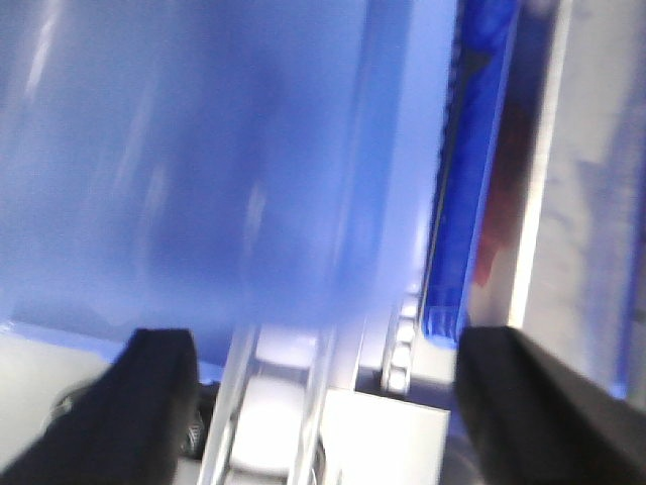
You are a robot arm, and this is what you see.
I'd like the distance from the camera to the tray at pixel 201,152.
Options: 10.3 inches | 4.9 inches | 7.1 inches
10.3 inches
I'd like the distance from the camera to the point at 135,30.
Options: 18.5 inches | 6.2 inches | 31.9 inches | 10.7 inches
10.7 inches
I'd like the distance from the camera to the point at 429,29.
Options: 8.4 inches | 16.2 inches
8.4 inches
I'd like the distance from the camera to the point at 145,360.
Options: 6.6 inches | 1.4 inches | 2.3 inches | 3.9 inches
3.9 inches
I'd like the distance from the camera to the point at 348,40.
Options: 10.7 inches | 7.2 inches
10.7 inches
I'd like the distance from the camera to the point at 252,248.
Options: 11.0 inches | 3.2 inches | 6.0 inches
11.0 inches
